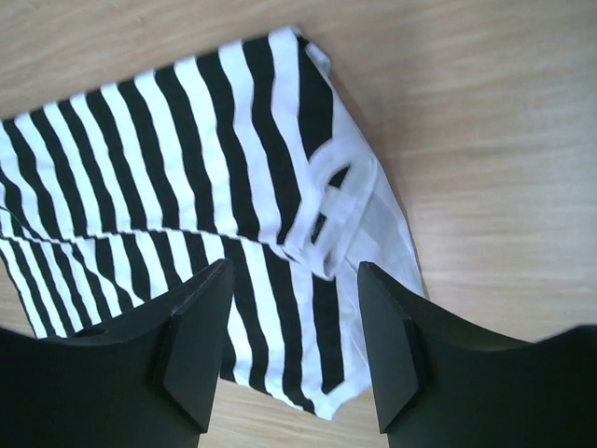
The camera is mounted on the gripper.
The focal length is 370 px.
[INFO] end effector to the striped cloth at pixel (229,153) axial: 117 millimetres
[INFO] sideways move to the striped cloth at pixel (229,153): 47 millimetres to the left
